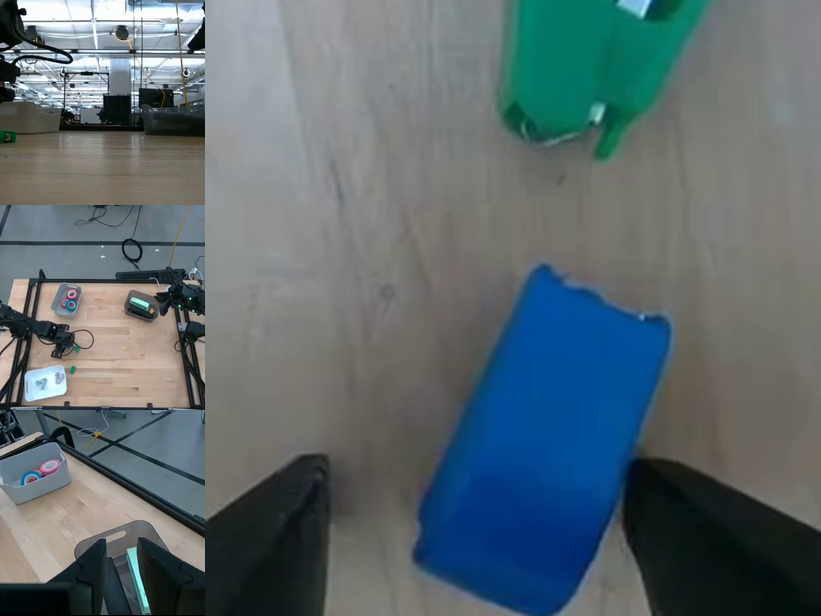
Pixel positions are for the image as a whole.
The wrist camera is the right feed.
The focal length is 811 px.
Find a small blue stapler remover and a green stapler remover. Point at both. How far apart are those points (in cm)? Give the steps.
Small blue stapler remover: at (547, 442), depth ~ 8.9 cm
Green stapler remover: at (622, 8), depth ~ 8.8 cm
Difference across the image ~ 4.8 cm
Depth difference = 8.9 - 8.8 = 0.1 cm
Distance = sqrt(difference across the image**2 + depth difference**2) = sqrt(4.8**2 + 0.1**2) = 4.8 cm
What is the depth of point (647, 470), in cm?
10.2
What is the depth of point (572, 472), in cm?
8.8
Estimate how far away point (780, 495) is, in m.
0.11
